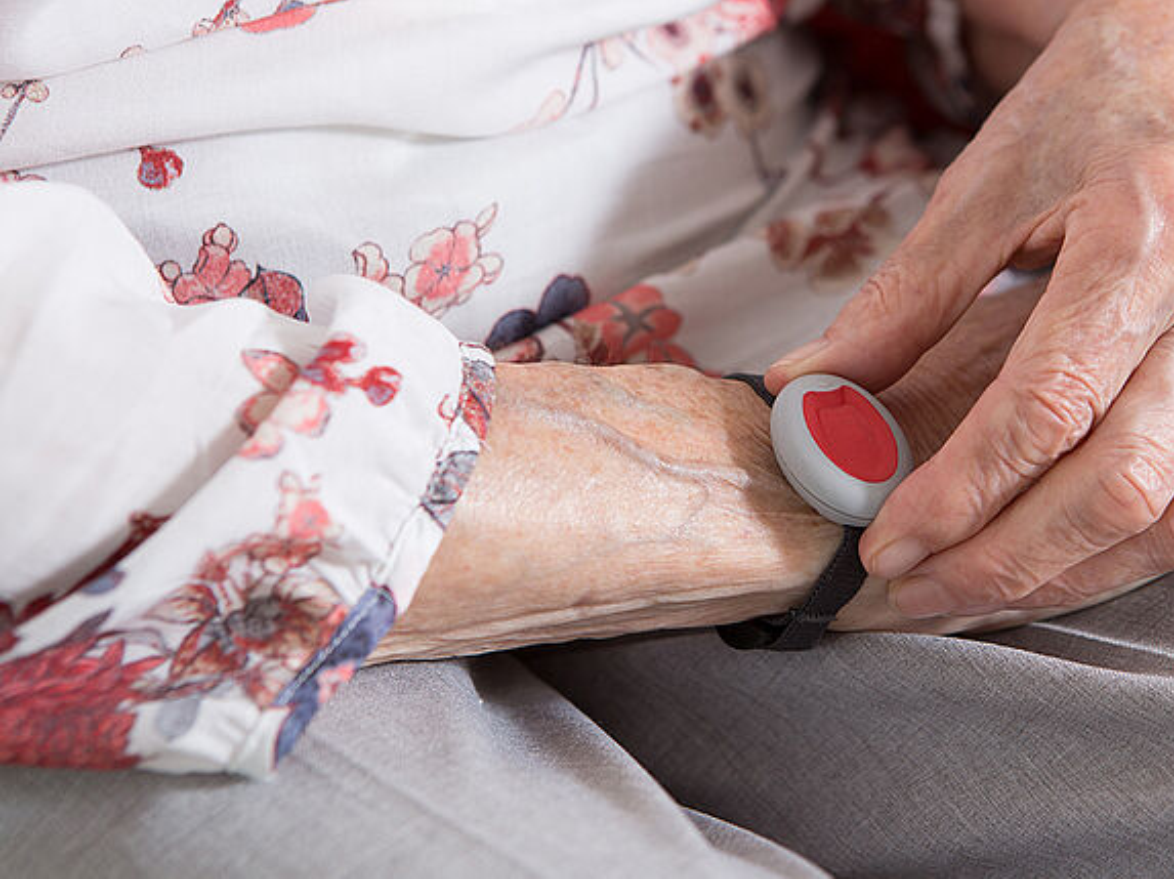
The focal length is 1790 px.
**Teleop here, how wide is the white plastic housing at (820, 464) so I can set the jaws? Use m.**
About 0.034 m.

